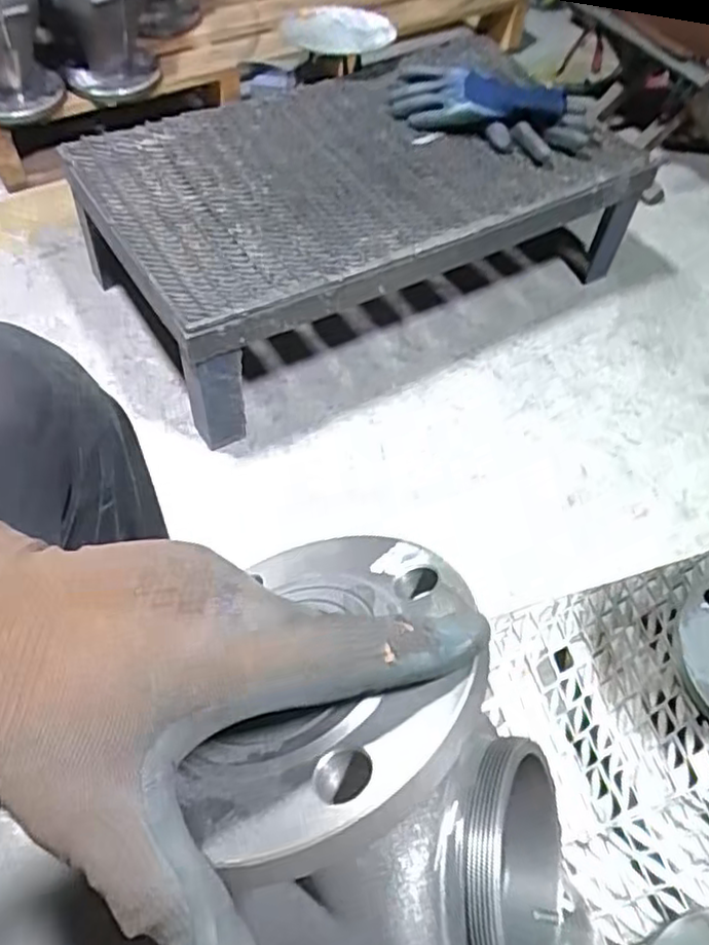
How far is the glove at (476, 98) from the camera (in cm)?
97.7
